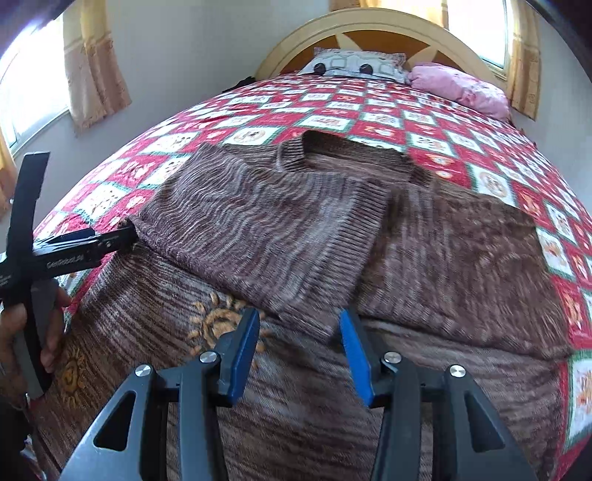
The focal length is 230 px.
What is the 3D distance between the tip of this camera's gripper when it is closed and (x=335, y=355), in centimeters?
3.1

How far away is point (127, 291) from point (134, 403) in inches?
5.43

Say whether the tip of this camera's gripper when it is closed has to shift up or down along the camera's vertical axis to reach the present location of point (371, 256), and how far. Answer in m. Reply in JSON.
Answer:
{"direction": "up", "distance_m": 0.035}

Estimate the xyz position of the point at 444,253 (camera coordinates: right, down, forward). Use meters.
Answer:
(0.111, -0.001, 0.147)

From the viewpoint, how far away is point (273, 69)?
126.4 cm

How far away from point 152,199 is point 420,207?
0.885 feet

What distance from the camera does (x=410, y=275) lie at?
0.458 feet

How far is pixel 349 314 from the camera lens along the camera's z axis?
0.102 metres

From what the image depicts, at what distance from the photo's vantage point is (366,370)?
0.066 m

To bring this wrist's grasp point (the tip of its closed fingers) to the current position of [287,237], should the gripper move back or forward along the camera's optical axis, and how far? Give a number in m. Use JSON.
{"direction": "forward", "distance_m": 0.043}

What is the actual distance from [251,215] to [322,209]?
0.060 metres

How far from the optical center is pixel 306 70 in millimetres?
1012

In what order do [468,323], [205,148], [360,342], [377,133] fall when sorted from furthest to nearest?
[377,133] > [205,148] > [468,323] > [360,342]

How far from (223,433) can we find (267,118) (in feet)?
1.512

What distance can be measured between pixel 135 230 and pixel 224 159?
130 mm

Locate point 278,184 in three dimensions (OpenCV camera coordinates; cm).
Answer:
(-1.9, -6.8, 21.4)

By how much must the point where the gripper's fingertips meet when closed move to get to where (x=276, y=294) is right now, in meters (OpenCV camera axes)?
(-0.014, -0.012, 0.008)

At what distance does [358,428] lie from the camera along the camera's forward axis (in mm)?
83

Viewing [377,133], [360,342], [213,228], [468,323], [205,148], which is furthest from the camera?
[377,133]

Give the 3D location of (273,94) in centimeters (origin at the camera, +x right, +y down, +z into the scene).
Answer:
(-8.2, -53.1, 61.6)

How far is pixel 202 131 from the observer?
1.259 ft

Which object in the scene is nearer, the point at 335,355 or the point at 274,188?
the point at 335,355

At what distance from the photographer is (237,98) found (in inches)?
24.86

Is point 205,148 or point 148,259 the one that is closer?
point 148,259

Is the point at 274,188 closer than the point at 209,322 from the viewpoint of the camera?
No

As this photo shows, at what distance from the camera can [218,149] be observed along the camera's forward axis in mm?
263

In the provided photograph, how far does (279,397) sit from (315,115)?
43.6 centimetres
